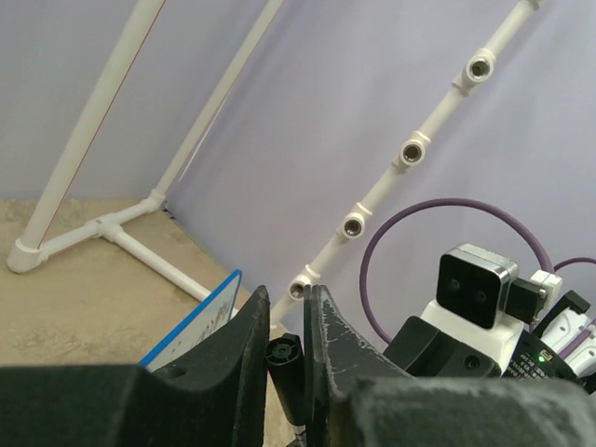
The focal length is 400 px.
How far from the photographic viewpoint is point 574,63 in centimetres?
64.4

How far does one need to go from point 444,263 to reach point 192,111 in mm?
803

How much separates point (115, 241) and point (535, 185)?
772mm

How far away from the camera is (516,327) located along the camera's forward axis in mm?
234

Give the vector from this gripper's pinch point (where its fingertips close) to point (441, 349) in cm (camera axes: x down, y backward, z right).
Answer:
(4.6, -7.4, 8.2)

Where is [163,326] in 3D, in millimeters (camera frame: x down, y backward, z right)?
(169, -665, -220)

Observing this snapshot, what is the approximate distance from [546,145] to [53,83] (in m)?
0.819

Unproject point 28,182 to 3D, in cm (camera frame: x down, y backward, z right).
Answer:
(-7.1, -72.3, -47.4)

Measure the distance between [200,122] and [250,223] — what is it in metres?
0.252

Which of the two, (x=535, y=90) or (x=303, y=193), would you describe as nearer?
(x=535, y=90)

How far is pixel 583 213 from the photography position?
25.76 inches

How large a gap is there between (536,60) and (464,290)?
24.45 inches

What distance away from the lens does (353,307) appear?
0.854 m

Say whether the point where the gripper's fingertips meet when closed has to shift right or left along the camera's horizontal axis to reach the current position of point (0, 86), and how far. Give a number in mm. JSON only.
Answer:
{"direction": "left", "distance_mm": 424}

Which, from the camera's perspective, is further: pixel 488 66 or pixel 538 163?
pixel 538 163

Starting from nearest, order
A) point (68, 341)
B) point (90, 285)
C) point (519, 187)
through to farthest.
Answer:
1. point (68, 341)
2. point (90, 285)
3. point (519, 187)

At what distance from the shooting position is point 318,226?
0.875 m

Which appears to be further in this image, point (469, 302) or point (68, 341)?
point (68, 341)

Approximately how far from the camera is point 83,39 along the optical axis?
24.85 inches

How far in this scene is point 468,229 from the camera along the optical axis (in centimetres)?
73.9

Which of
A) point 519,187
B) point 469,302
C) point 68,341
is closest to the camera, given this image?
point 469,302

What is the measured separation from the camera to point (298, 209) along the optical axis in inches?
35.22

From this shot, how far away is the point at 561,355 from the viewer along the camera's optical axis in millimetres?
392

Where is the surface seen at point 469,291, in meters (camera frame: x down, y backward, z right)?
(0.041, -0.234, 0.103)

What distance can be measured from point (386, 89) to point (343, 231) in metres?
0.327

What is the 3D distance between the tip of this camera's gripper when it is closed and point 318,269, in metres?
0.563

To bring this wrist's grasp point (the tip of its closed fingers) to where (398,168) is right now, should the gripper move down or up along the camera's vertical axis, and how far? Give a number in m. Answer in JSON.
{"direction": "up", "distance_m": 0.113}
